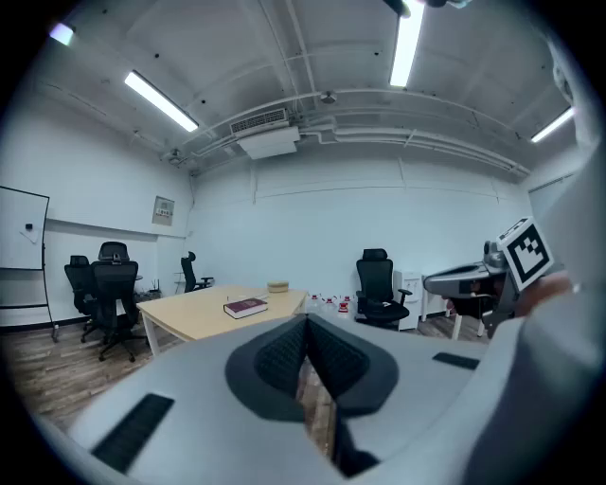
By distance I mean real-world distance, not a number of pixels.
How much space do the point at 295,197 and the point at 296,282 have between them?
138.9 cm

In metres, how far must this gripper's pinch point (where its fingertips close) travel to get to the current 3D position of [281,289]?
1.222

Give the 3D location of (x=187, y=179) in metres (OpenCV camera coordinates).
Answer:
(-2.702, -1.504, 2.673)

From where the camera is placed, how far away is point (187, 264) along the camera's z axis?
2011 mm

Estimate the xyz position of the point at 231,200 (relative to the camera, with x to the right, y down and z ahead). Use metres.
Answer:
(-1.407, -0.849, 2.597)

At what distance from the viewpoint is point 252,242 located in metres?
2.418

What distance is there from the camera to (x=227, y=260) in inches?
98.76

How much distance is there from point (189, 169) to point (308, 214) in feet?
10.053

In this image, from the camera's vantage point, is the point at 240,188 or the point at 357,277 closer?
the point at 357,277

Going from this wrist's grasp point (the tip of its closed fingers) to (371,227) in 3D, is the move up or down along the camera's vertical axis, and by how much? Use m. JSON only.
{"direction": "up", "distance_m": 0.284}

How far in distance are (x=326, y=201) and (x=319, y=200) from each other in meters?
0.107

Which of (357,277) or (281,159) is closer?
(357,277)

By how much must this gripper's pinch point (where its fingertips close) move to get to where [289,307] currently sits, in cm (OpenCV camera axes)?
(-9.5, 36.7, 77.5)

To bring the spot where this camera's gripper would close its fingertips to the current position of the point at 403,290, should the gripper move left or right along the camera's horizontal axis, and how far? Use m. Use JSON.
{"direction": "right", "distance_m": 1.203}

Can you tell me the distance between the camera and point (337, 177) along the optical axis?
2.191 meters

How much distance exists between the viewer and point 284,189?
7.775 ft

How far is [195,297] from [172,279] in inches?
93.93

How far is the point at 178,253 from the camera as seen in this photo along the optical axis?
2553mm

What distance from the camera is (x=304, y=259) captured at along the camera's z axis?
2.198 metres

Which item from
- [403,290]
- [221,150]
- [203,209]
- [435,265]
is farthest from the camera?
[203,209]

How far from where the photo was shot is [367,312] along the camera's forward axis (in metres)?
1.414

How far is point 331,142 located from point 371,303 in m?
2.261

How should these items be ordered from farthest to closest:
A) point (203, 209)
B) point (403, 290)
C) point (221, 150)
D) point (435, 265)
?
1. point (203, 209)
2. point (221, 150)
3. point (435, 265)
4. point (403, 290)

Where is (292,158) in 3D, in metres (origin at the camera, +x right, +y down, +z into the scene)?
(-0.194, -1.554, 2.397)

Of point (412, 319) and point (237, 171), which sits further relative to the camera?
point (237, 171)

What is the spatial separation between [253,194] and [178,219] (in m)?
1.840

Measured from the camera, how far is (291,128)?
1.699 meters
